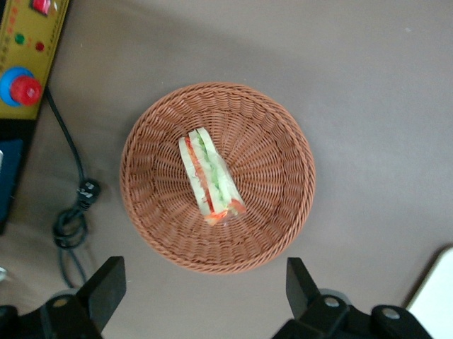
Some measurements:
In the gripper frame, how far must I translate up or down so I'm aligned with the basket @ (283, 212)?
Down 0.05 meters.

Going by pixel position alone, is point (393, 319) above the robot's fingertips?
No.

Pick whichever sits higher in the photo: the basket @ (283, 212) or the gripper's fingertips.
The basket @ (283, 212).

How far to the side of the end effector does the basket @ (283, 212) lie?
Right 0.10 meters.

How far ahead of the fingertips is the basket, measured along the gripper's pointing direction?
Approximately 0.27 meters.

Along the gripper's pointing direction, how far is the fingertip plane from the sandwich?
Approximately 0.20 meters.

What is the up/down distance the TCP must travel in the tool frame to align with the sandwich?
Up 0.01 meters.

